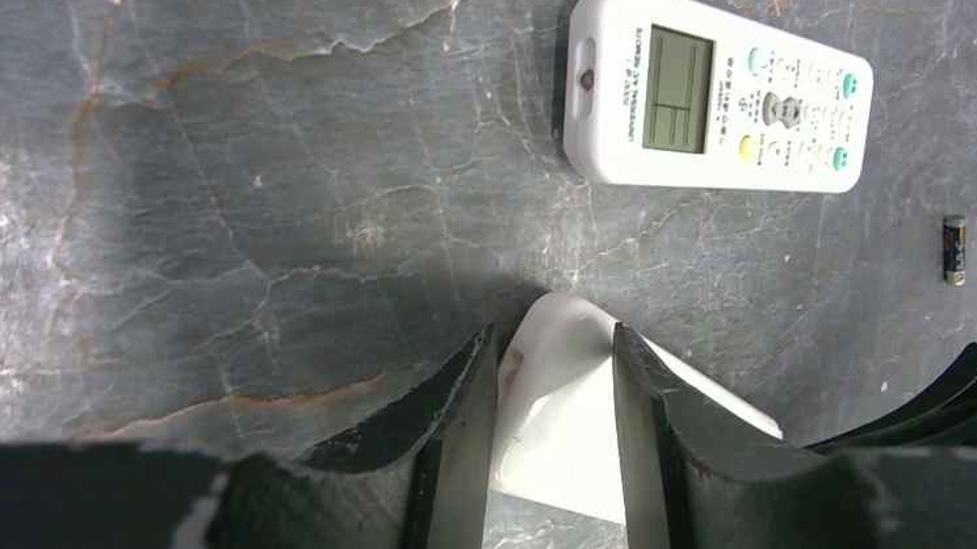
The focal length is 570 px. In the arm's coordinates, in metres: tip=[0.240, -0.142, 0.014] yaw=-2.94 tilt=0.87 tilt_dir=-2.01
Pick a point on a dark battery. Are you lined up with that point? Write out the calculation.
Dark battery: pixel (955, 219)
Going straight down, the gripper lands at: (555, 344)
Offset right in the image ≈ 0.283 m
Offset up in the image ≈ 0.012 m
Image right, in the arm's axes = (cos(yaw), sin(yaw)) = (cos(-2.94), sin(-2.94)) = (-0.980, -0.200)
Image up, in the arm's axes = (-sin(yaw), cos(yaw)) = (0.200, -0.980)
Move = offset right · image right + offset up · image up = 0.283 · (-0.980, -0.200) + 0.012 · (0.200, -0.980) = (-0.275, -0.068) m
Goal = tip + move = (0.240, -0.142) + (-0.275, -0.068) = (-0.035, -0.210) m
Length of the move = √((-0.275)² + (-0.068)²) = 0.283 m
Lined up (within 0.02 m)? 0.283 ≥ 0.02, so no
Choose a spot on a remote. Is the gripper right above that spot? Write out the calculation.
Remote: pixel (716, 104)
Going straight down, the gripper lands at: (555, 344)
Offset right in the image ≈ 0.049 m
Offset up in the image ≈ 0.062 m
Image right, in the arm's axes = (cos(yaw), sin(yaw)) = (cos(-2.94), sin(-2.94)) = (-0.980, -0.200)
Image up, in the arm's axes = (-sin(yaw), cos(yaw)) = (0.200, -0.980)
Move = offset right · image right + offset up · image up = 0.049 · (-0.980, -0.200) + 0.062 · (0.200, -0.980) = (-0.036, -0.071) m
Goal = tip + move = (0.240, -0.142) + (-0.036, -0.071) = (0.204, -0.213) m
Length of the move = √((-0.036)² + (-0.071)²) = 0.080 m
Lined up (within 0.02 m)? 0.080 ≥ 0.02, so no
